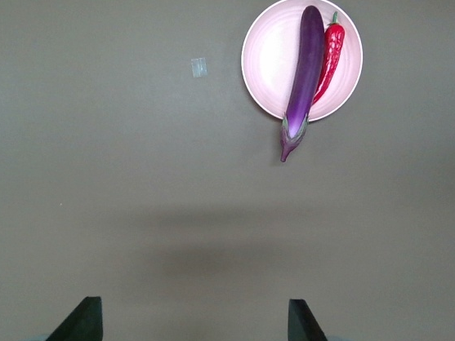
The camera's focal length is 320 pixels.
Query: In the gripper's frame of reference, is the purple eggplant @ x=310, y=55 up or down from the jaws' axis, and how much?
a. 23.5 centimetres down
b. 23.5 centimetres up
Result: b
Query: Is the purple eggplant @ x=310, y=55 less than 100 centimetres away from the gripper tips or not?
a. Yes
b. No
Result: a
